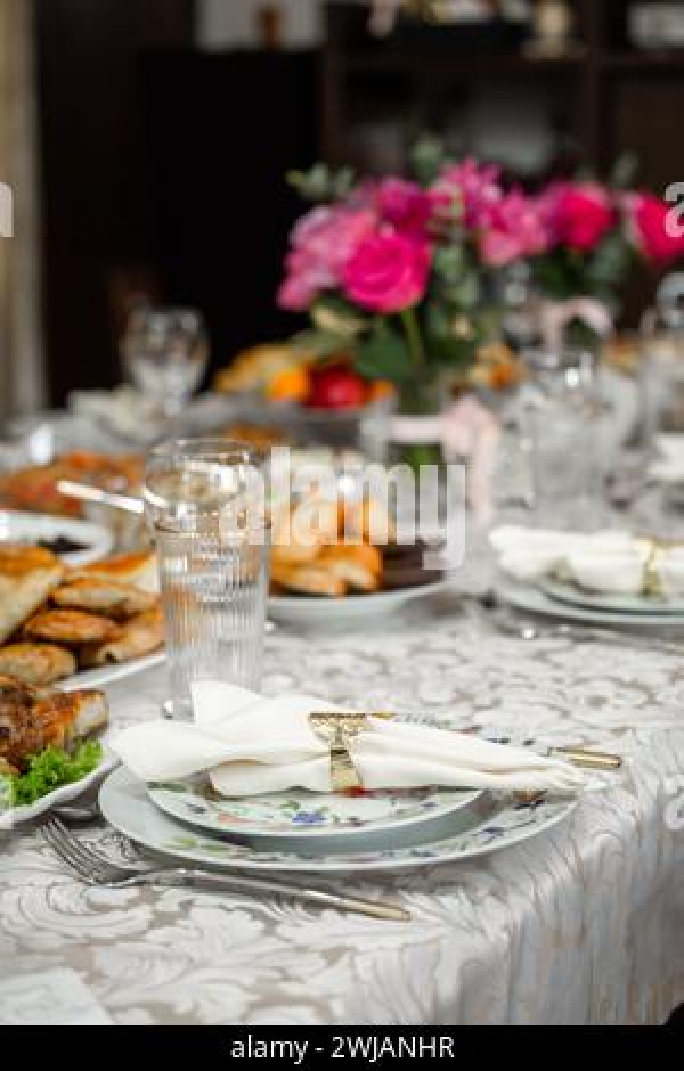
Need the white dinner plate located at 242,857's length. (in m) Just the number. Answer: 0.24
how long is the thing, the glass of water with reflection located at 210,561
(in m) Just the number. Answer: 0.17
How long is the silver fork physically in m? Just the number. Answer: 0.20
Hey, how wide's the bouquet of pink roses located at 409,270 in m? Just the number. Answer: 0.24
